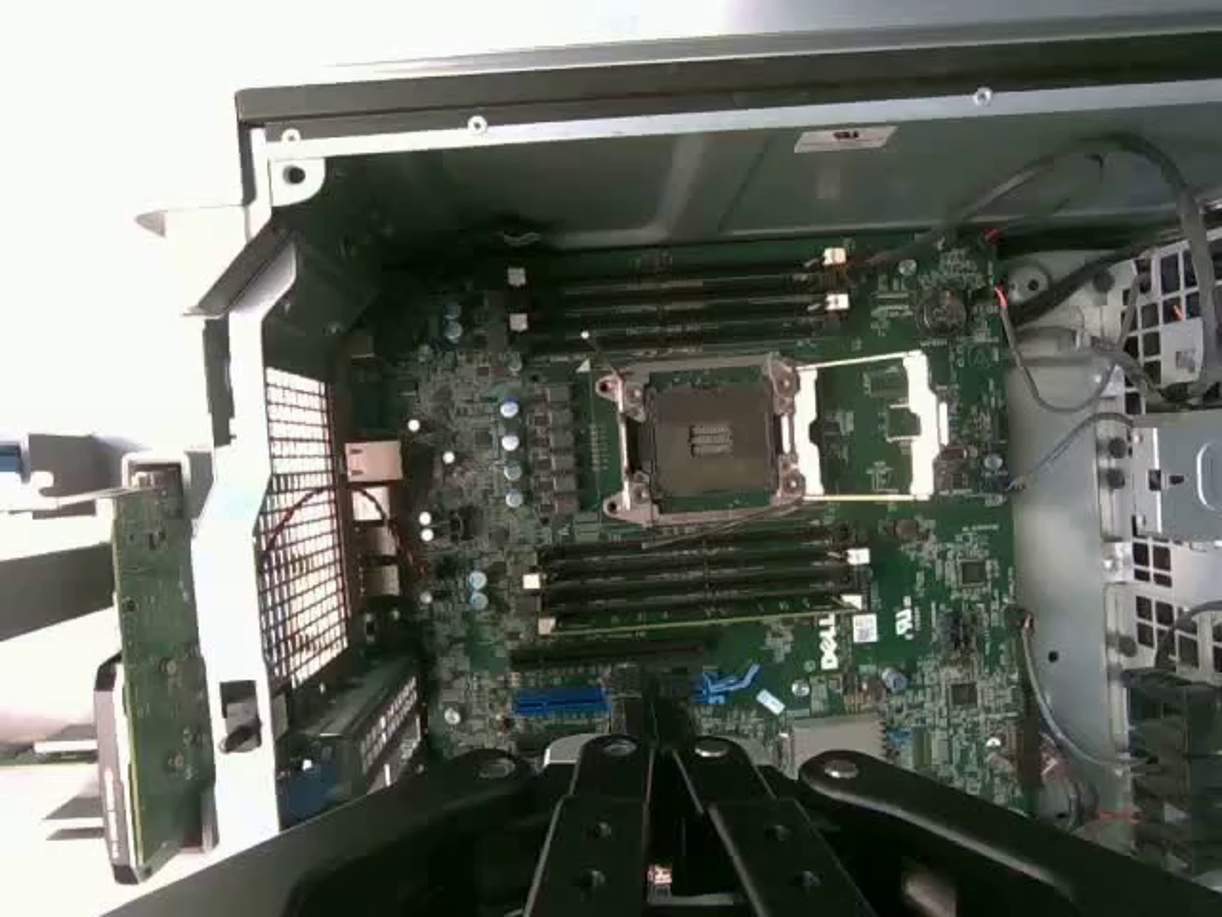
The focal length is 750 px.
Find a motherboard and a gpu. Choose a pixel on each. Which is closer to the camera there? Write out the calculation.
Motherboard: pixel (879, 518), depth ≈ 35.7 cm
Gpu: pixel (159, 669), depth ≈ 30.6 cm
Compare the depths: 30.6 < 35.7
Closer to the camera: gpu
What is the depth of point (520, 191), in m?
0.279
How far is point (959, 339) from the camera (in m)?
0.354
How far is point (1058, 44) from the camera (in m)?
0.203
